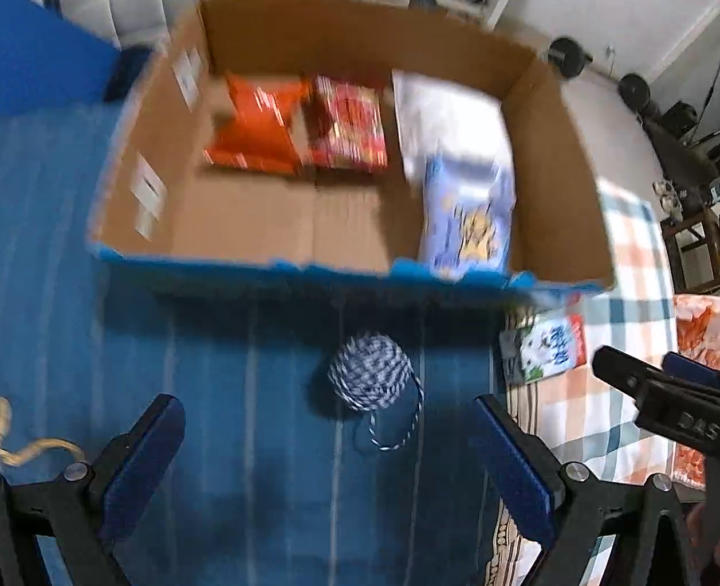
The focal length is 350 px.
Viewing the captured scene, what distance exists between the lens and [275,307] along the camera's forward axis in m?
0.267

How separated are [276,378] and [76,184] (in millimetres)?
268

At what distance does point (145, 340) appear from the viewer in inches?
9.41

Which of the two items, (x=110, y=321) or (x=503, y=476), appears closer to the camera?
(x=503, y=476)

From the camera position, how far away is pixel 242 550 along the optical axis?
0.712 feet

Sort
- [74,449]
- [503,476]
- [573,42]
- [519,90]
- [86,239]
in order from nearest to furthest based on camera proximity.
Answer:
[503,476] < [74,449] < [86,239] < [519,90] < [573,42]

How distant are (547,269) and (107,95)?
828 millimetres

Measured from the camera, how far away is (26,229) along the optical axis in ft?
0.729

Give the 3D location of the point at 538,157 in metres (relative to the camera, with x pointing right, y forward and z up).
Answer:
(0.176, 0.291, 0.129)

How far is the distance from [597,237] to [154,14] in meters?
0.884

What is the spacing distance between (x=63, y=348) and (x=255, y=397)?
17.7cm

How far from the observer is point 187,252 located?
0.852ft

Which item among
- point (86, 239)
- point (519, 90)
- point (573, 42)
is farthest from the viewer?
point (573, 42)

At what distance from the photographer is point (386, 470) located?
0.842 ft

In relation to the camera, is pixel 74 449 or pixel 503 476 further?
pixel 74 449

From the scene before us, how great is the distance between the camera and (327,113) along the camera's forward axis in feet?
0.904

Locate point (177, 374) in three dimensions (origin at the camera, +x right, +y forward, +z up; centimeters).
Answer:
(-13.9, 24.0, -6.3)

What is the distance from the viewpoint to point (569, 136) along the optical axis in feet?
0.812

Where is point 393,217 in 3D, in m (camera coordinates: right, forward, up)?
(0.030, 0.304, 0.066)

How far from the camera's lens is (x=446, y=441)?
0.889ft

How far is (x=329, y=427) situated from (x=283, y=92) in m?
0.280

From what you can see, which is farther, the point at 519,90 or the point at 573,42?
the point at 573,42

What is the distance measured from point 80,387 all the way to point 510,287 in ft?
1.069
